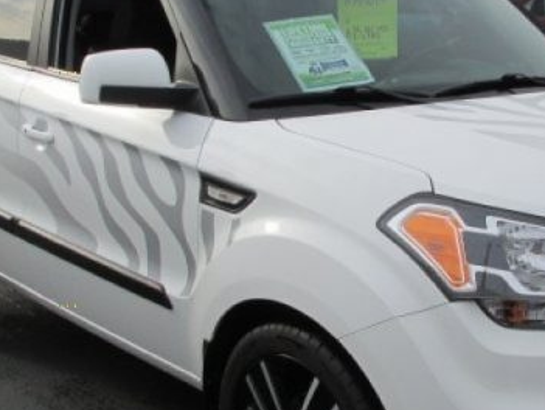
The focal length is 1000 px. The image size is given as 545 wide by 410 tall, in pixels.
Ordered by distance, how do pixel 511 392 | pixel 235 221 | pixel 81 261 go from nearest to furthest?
pixel 511 392 < pixel 235 221 < pixel 81 261

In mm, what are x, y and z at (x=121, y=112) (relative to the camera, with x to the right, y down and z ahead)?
(-484, -299, 3301)

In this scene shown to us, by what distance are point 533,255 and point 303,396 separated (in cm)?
77

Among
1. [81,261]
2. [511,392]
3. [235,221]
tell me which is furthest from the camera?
[81,261]

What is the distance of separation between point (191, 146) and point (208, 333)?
1.80 feet

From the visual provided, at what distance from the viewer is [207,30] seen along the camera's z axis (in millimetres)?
3095

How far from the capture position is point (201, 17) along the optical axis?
313cm

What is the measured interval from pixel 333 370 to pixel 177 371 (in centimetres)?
86

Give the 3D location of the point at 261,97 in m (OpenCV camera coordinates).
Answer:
(-0.03, -0.32, 2.98)

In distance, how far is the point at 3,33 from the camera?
4.18 metres

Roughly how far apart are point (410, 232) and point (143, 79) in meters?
1.00

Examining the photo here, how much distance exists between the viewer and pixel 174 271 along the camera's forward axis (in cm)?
309

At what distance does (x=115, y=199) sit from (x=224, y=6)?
0.72 metres

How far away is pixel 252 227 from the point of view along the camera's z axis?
2.71 metres

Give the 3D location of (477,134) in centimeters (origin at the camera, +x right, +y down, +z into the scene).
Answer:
(57, -20, 272)

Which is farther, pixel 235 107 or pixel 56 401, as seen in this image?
pixel 56 401

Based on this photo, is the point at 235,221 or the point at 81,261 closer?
the point at 235,221

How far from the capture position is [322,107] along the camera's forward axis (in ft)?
9.76

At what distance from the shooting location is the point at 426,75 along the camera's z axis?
3.33 meters

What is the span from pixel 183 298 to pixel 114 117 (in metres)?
0.69

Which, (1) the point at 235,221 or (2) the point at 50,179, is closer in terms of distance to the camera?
(1) the point at 235,221

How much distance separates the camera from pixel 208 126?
9.66 ft

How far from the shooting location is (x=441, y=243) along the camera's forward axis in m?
2.30
